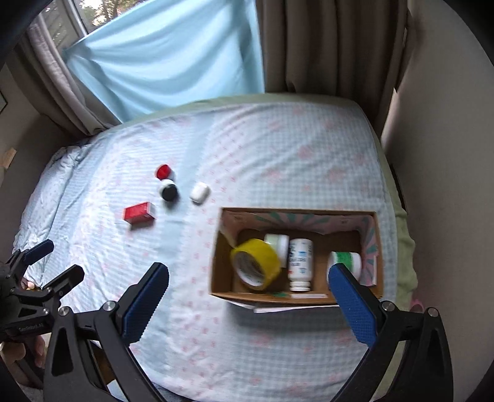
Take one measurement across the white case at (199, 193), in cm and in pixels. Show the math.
Physical size ≈ 6.1 cm
Edge pixels: (194, 203), (205, 183)
Apparent size = √((205 - 194)² + (203 - 183)²) = 23 px
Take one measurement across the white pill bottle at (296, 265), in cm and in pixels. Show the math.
Physical size ≈ 5.2 cm
Edge pixels: (287, 265), (313, 265)
Apparent size = 313 - 287 = 26 px
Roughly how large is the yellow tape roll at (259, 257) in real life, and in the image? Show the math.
Physical size ≈ 9.7 cm
Edge pixels: (243, 242), (269, 286)
Apparent size = √((269 - 243)² + (286 - 242)²) = 51 px
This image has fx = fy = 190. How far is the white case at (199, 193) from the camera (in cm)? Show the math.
Distance = focal length × physical size / apparent size = 190 × 6.1 / 23 = 50.4 cm
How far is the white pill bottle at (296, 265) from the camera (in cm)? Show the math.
Distance = focal length × physical size / apparent size = 190 × 5.2 / 26 = 38.0 cm
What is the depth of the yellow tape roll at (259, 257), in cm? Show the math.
Distance = focal length × physical size / apparent size = 190 × 9.7 / 51 = 36.1 cm
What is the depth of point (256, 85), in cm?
85.7
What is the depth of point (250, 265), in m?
0.378
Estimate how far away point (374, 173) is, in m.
0.440
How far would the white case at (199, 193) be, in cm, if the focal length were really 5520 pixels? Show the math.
Distance = focal length × physical size / apparent size = 5520 × 6.1 / 23 = 1464.0 cm
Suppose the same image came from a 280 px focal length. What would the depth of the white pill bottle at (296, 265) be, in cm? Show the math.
Distance = focal length × physical size / apparent size = 280 × 5.2 / 26 = 56.0 cm
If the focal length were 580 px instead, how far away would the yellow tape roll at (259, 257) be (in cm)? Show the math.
Distance = focal length × physical size / apparent size = 580 × 9.7 / 51 = 110.3 cm
